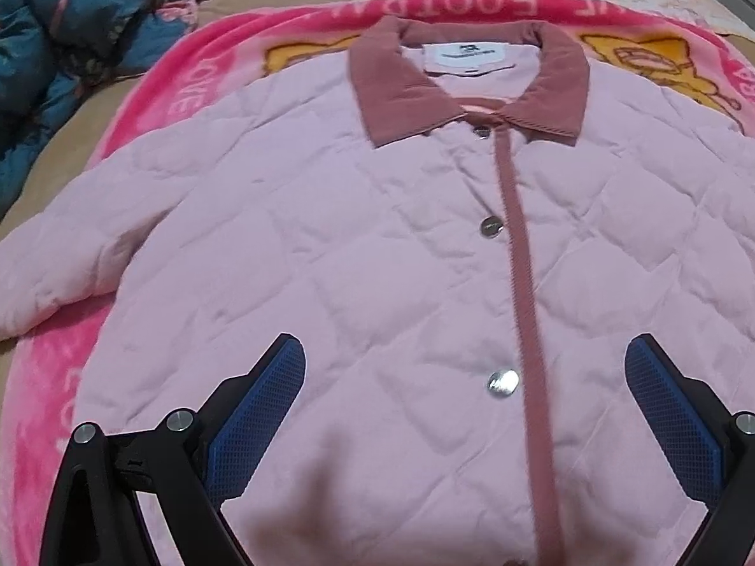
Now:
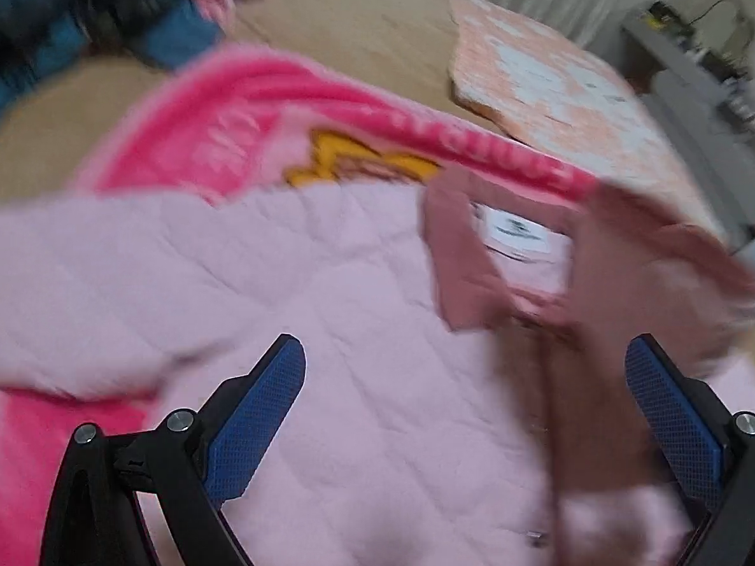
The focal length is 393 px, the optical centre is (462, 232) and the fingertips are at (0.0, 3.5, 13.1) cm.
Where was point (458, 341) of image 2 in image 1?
[385, 154]
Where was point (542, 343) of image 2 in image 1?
[502, 140]
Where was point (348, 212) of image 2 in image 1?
[277, 86]
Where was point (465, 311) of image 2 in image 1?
[392, 125]
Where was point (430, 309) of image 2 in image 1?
[358, 136]
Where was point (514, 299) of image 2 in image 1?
[457, 104]
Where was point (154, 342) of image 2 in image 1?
[111, 232]
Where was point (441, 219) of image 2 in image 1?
[362, 57]
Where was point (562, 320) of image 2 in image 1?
[528, 114]
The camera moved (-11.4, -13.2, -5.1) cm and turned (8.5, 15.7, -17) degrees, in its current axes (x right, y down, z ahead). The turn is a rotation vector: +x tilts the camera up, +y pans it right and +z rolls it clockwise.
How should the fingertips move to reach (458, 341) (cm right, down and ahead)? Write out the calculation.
Match in image 1: (385, 154)
Lens distortion: small
Without the rotation = (385, 154) rotated by (-8.5, -15.7, 17) degrees = (289, 172)
Shift in x = 289 − 458 = -169 px
Pixels from centre = 289 − 462 = -173 px
Depth = (focal length × move right − pixels from centre × move ahead) ÷ shift = (393 × (-11.4) − (-173) × (-5.1)) ÷ (-169) = (-4480.2 − 882.3) ÷ (-169) = -5362.5 ÷ (-169) = 31.7 cm
Right of the camera ≈ -0.3 cm
Down from the camera ≈ 9.0 cm
From the fingertips = (right, down, depth) − fingertips = (-0.3, 9.0, 31.7) − (0.0, 3.5, 13.1) = (-0.3, 5.5, 18.6) cm
Between the fingers? no
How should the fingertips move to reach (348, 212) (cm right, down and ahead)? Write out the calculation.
Match in image 1: (277, 86)
Lens distortion: too large to triangulate
Depth ≈ 34.2 cm
Right of the camera ≈ -10.2 cm
Down from the camera ≈ -1.8 cm
From the fingertips = (right, down, depth) − fingertips = (-10.2, -1.8, 34.2) − (0.0, 3.5, 13.1) = (-10.2, -5.3, 21.1) cm
Between the fingers? no
